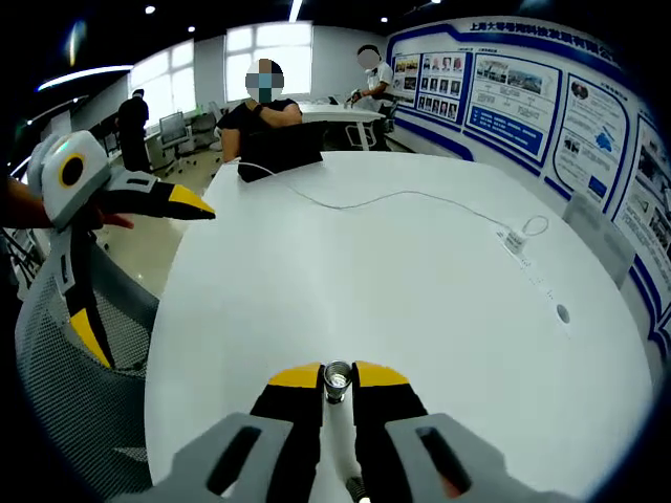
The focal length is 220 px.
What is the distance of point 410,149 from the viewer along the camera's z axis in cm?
339.9

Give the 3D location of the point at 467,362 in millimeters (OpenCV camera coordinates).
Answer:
(134, 108, 186)

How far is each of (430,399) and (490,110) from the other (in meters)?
2.727

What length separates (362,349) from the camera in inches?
7.89

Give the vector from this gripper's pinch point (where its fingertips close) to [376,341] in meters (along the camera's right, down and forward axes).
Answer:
(0.033, 0.019, 0.082)

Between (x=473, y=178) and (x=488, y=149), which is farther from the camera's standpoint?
(x=488, y=149)

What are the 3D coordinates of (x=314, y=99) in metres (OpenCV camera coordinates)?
(-0.488, -3.067, 3.393)

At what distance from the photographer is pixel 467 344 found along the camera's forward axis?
202mm

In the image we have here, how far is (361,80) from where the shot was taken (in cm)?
323.6

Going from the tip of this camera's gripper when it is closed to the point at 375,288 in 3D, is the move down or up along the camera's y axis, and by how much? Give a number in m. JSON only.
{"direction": "up", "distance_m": 0.027}

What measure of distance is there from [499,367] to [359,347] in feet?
0.543

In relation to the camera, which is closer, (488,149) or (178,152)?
(488,149)

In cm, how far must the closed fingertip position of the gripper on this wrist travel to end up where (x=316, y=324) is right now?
9.7

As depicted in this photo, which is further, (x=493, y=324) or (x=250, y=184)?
(x=250, y=184)

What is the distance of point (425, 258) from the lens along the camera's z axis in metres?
0.300

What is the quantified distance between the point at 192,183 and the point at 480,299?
310.4 cm

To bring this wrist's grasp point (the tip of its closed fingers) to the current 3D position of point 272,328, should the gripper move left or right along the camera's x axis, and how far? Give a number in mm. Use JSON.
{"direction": "left", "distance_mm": 73}

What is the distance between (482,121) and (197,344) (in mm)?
2870

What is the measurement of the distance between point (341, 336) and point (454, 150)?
3.062 m

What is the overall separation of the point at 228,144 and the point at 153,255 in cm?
128.5

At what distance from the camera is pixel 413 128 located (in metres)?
3.100

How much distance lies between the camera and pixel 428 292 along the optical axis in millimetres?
255

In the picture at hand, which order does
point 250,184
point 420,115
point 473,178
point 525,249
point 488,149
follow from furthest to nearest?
point 420,115
point 488,149
point 473,178
point 250,184
point 525,249

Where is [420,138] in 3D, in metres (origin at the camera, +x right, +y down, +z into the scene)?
(1.312, -1.947, 3.012)

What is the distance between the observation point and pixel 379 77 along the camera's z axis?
1.745m

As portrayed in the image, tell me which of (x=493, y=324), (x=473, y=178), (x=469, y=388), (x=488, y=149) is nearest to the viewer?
(x=469, y=388)

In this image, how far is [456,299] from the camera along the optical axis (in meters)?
0.248
